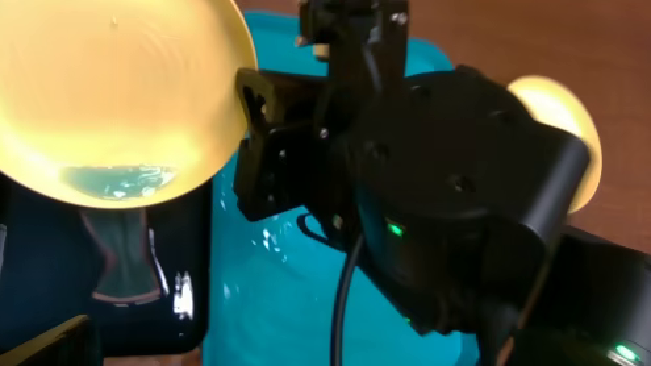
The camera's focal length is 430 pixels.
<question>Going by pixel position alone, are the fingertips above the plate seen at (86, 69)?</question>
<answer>No</answer>
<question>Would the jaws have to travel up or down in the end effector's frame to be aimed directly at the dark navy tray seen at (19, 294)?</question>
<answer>Down</answer>
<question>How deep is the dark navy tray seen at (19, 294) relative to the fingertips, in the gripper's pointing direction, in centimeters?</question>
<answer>21.3 cm</answer>
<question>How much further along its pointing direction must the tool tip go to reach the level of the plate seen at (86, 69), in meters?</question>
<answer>0.201 m</answer>
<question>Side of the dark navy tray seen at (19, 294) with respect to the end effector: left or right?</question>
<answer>Left</answer>
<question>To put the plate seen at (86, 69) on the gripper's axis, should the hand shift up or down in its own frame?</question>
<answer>Up</answer>
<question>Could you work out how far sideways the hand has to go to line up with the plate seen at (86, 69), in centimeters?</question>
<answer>14.1 cm to the left</answer>
